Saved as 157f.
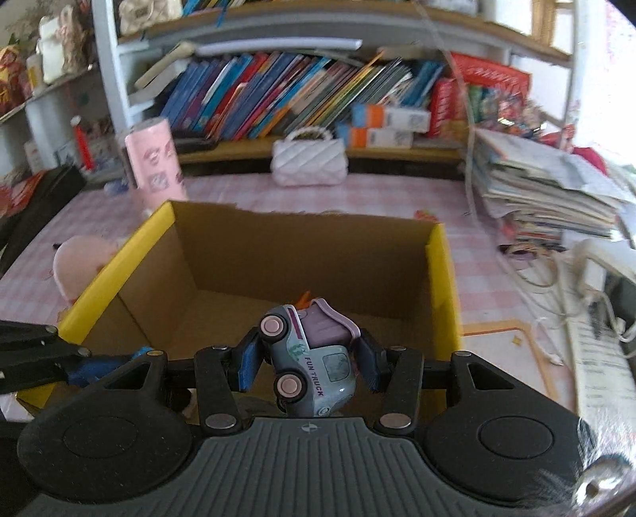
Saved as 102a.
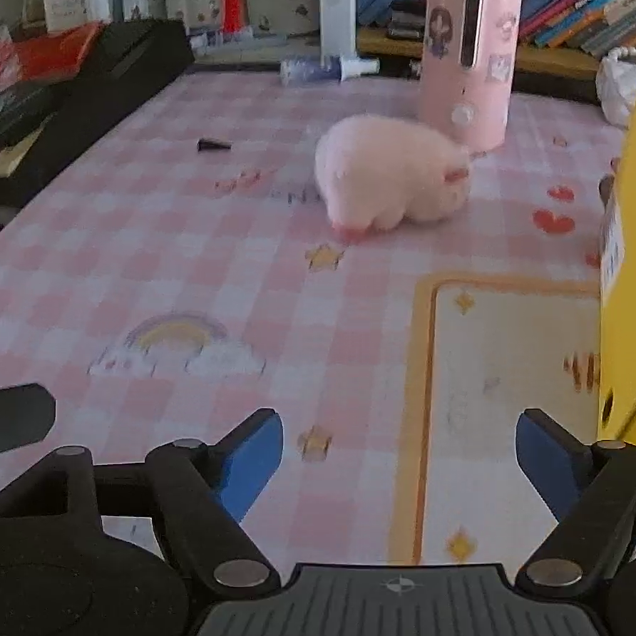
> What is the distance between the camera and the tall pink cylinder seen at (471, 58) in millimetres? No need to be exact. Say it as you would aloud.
Four hundred four millimetres
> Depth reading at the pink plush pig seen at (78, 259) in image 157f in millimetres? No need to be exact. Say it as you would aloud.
Two hundred eighty-two millimetres
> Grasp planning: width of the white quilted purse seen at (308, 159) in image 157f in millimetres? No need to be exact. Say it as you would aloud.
One hundred twenty-two millimetres
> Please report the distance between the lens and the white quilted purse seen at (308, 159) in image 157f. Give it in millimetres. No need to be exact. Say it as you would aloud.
Four hundred sixty-two millimetres
